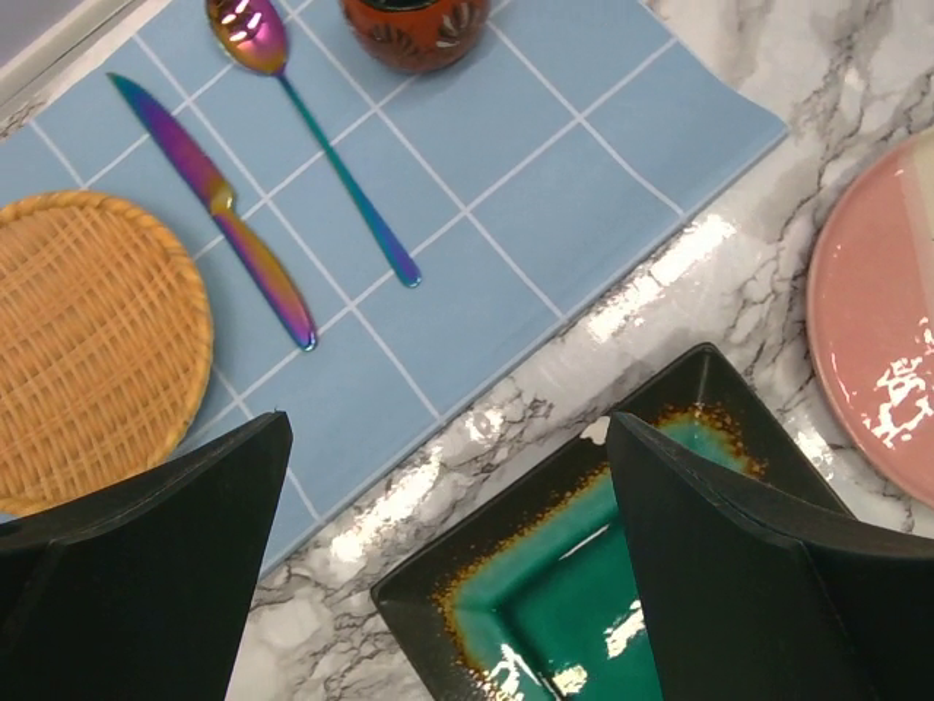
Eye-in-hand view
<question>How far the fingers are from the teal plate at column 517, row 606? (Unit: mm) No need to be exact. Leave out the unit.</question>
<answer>169</answer>
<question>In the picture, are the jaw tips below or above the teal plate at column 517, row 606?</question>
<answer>above</answer>
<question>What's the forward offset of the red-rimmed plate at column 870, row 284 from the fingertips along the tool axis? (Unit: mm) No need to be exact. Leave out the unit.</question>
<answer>129</answer>
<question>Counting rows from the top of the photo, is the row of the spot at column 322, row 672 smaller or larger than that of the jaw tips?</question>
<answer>larger</answer>
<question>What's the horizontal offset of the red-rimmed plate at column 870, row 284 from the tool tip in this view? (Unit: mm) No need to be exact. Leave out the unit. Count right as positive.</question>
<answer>+207</answer>
